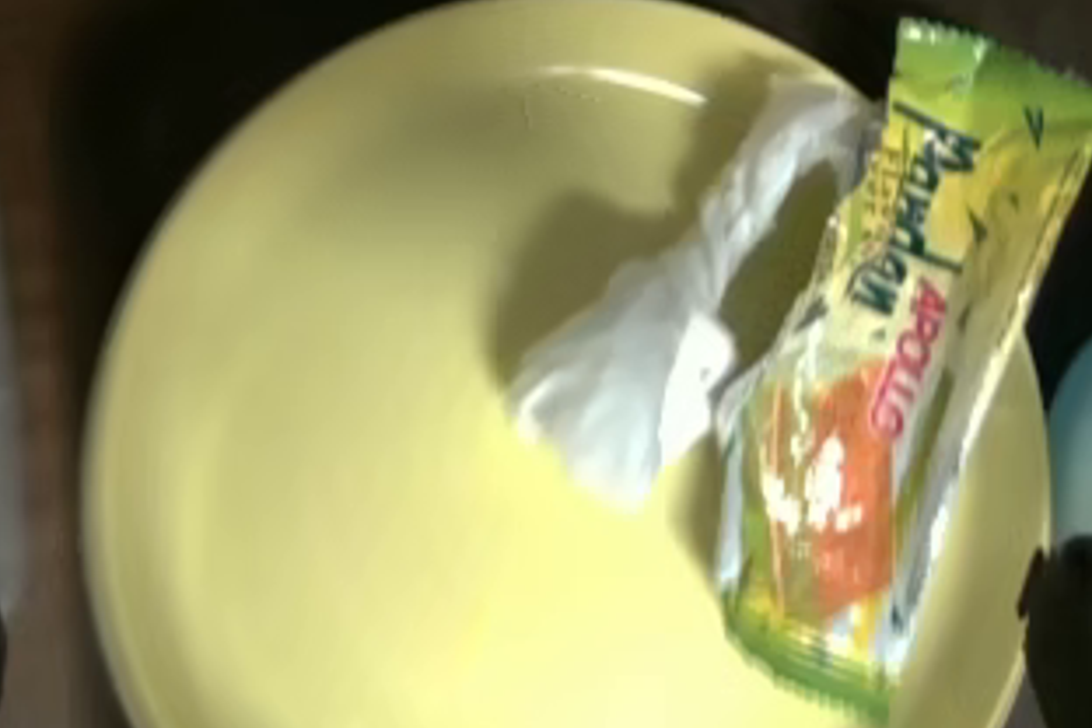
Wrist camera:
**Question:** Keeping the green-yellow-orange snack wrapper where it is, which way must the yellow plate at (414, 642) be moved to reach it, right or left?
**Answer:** right

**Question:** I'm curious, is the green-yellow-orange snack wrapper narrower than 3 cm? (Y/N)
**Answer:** N

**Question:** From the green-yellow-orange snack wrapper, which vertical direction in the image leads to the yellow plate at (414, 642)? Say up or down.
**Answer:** down

